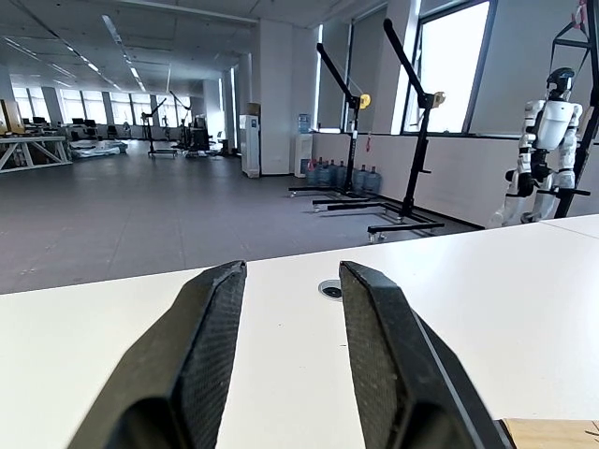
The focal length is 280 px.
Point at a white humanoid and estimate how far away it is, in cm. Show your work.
Position in the image: (552, 119)
Edge pixels: (518, 144), (574, 162)
Size in pixels = √((574 − 518)² + (162 − 144)²) = 59 px
True size ≈ 34.7 cm
Depth = focal length × true size ÷ size in pixels = 280 × 34.7 ÷ 59 = 164.7 cm
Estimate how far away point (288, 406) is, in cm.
22.7
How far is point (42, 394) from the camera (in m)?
0.226
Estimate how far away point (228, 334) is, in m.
0.079
